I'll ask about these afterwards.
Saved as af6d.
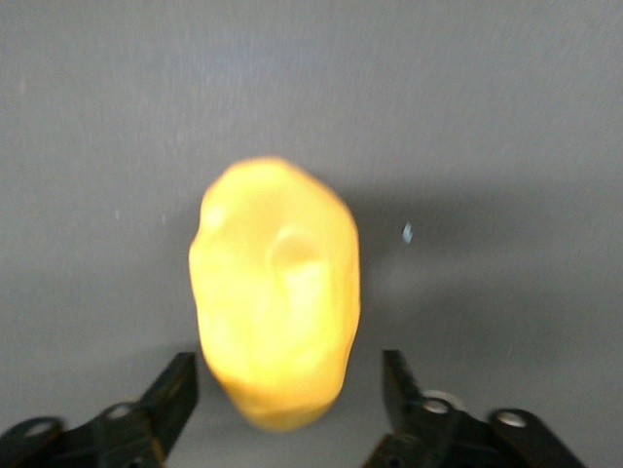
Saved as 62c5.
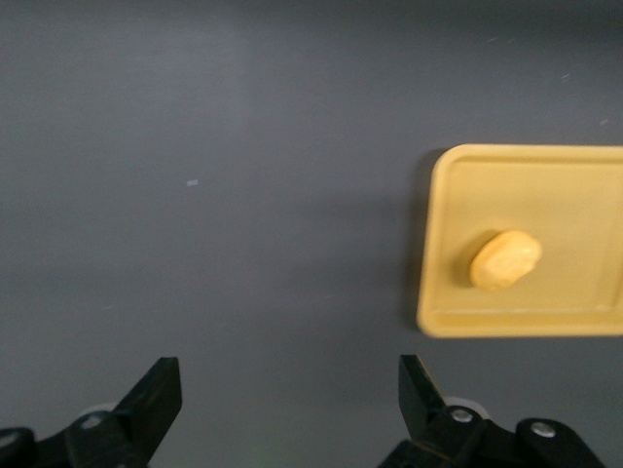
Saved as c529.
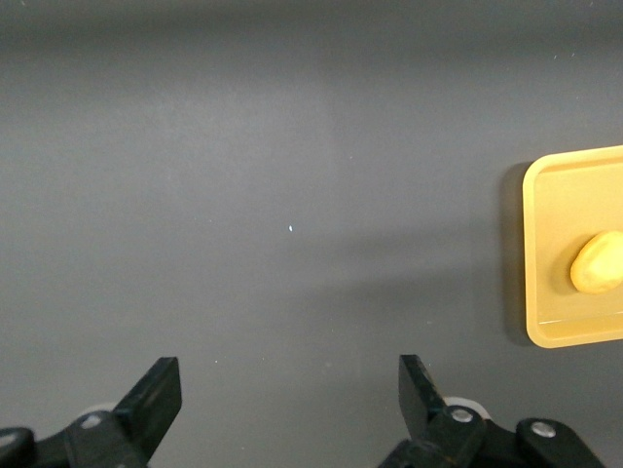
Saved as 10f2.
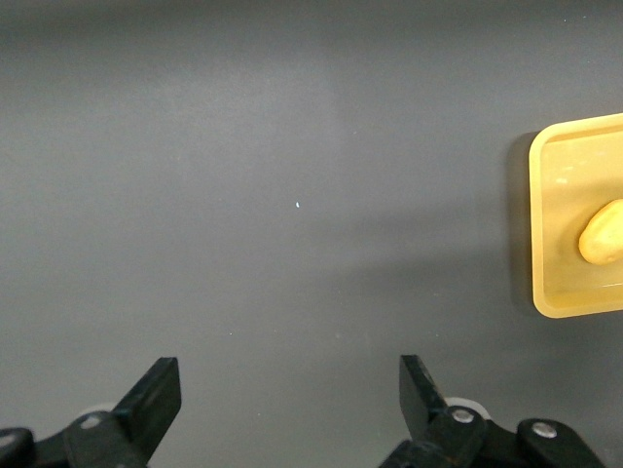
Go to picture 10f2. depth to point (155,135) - 50 cm.
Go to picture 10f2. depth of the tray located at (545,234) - 52 cm.
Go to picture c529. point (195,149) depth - 48 cm.
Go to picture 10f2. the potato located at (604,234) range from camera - 48 cm.
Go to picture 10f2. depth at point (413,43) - 47 cm.
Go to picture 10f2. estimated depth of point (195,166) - 51 cm.
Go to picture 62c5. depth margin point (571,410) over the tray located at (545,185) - 11 cm.
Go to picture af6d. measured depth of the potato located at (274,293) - 12 cm.
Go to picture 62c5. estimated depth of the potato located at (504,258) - 47 cm.
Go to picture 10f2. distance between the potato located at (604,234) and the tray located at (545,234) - 6 cm.
